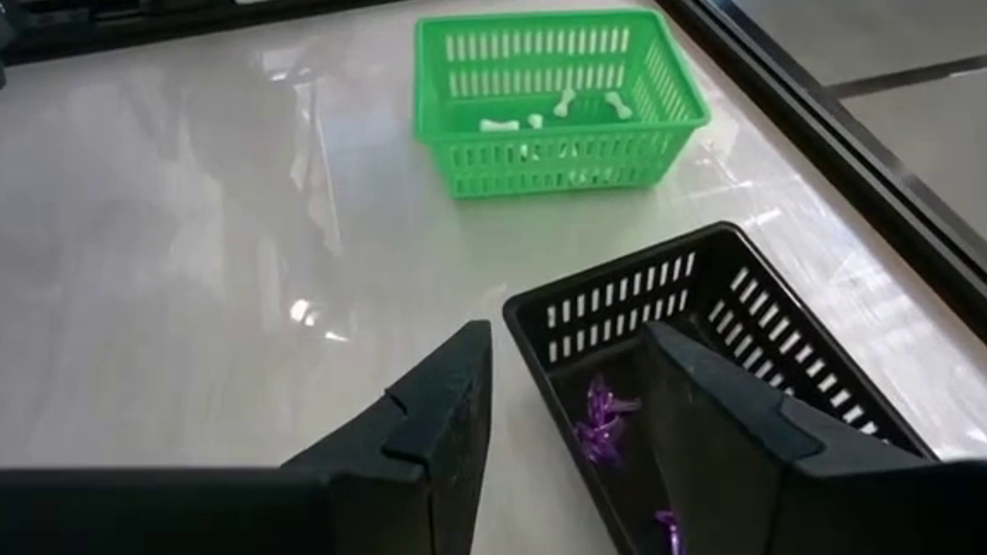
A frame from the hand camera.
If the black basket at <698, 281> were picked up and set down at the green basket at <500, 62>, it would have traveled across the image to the left.
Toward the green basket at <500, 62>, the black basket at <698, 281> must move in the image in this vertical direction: up.
